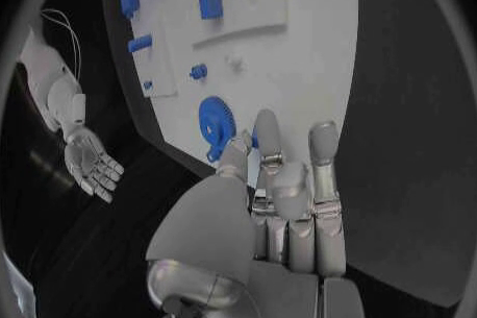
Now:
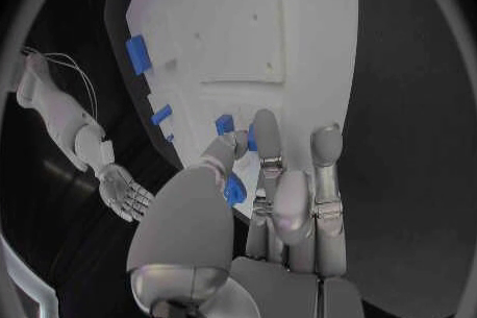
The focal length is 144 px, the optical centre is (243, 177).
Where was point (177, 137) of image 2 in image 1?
[155, 87]
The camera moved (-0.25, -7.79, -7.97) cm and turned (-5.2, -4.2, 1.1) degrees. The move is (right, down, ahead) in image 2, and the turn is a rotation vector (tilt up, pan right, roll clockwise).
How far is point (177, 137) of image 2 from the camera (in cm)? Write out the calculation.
Match in image 1: (155, 87)
Lens distortion: too large to triangulate
Depth ≈ 29.3 cm
